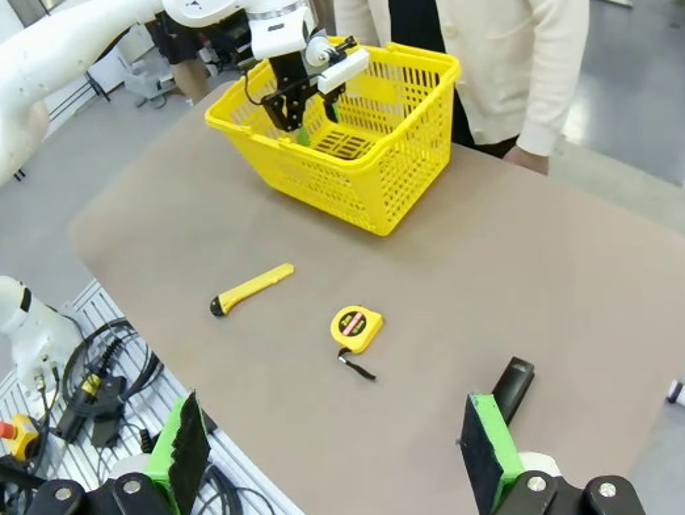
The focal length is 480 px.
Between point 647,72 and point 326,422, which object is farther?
point 647,72

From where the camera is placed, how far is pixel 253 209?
33.55 inches

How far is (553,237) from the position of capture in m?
0.636

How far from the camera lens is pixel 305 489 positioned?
52.8 cm

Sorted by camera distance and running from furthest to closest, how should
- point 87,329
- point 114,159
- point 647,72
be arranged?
point 114,159, point 647,72, point 87,329

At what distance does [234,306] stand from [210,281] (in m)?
0.079

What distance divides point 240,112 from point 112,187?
1.573 ft

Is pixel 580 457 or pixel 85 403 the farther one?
pixel 85 403

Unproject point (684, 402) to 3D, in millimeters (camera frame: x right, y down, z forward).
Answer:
(1049, 442, 1147)

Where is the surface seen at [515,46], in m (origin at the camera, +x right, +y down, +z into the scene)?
(0.291, -0.351, 0.710)

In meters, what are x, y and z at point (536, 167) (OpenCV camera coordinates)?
(0.333, -0.154, 0.765)

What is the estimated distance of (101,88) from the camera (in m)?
3.856

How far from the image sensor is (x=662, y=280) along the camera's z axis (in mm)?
543

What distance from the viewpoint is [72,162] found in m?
3.252

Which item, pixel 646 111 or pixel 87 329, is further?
pixel 646 111

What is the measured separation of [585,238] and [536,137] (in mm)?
189

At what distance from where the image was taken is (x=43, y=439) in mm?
801

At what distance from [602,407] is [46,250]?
3.079 m

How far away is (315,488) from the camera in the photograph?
1.726 ft

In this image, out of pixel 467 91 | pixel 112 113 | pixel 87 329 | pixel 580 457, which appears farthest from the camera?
pixel 112 113

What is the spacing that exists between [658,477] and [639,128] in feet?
5.087

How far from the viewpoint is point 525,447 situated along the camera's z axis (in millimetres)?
485

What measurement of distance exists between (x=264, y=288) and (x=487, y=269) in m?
0.336
